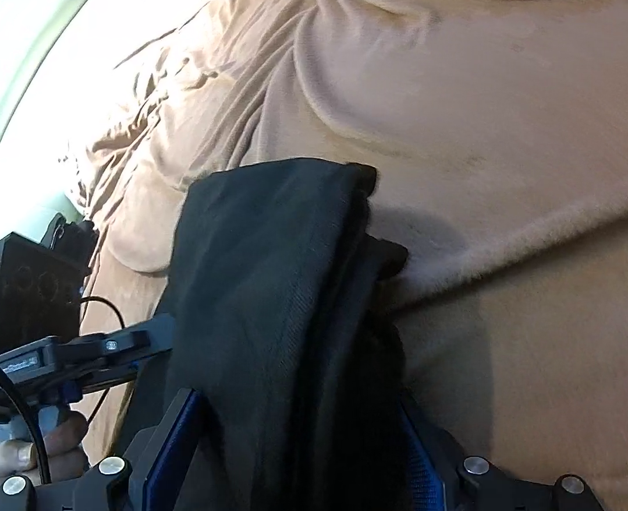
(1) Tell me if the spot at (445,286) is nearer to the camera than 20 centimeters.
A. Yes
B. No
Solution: A.
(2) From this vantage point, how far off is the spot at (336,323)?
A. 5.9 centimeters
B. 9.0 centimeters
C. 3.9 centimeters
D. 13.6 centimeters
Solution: B.
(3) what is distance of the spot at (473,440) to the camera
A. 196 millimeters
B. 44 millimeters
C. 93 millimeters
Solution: C.
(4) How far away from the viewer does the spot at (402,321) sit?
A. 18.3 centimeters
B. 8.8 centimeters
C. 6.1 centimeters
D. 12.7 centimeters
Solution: D.
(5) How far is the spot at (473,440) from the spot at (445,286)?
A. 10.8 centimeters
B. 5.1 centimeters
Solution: B.
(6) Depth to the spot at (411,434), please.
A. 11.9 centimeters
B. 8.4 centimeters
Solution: B.
